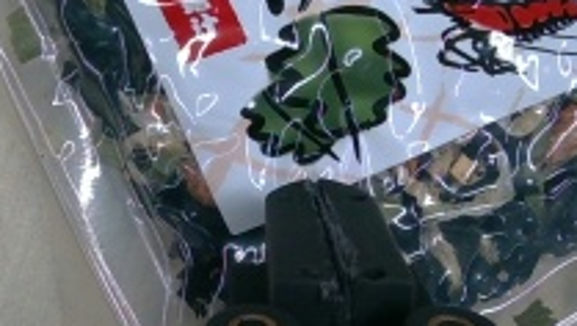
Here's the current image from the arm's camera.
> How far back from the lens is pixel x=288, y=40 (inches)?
4.7in
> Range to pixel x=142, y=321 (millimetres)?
111mm
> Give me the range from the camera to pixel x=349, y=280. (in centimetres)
7.5cm
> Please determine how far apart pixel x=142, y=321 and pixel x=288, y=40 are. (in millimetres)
61mm
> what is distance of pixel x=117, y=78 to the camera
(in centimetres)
11.6cm
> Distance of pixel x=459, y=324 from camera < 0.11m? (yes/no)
yes
